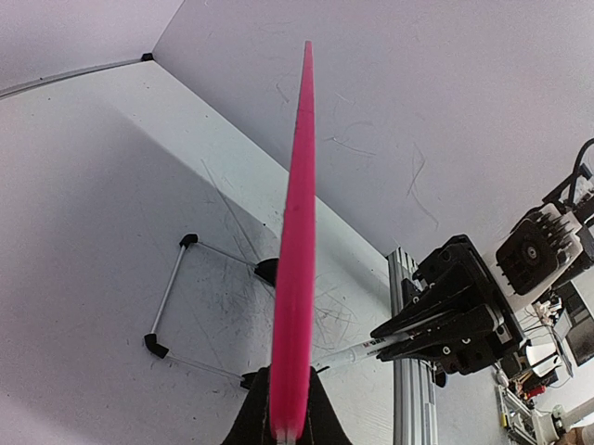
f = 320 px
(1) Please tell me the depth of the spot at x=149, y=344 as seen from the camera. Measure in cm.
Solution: 25.0 cm.
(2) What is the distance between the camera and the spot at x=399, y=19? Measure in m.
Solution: The camera is 0.498 m from the spot at x=399, y=19.
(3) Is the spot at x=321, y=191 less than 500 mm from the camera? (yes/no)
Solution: no
